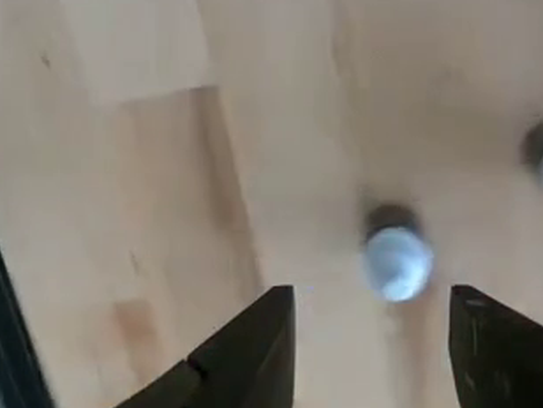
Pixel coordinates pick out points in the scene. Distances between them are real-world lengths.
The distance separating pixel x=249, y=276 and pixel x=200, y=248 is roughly 0.02 m.
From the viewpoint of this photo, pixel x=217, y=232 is 0.20 m away.
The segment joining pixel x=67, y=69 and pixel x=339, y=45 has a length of 0.09 m.
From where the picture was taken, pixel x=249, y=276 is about 0.20 m away.
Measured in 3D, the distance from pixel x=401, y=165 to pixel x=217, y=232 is 0.07 m.
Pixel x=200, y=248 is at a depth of 0.20 m.
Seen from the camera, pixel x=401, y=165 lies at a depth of 0.18 m.
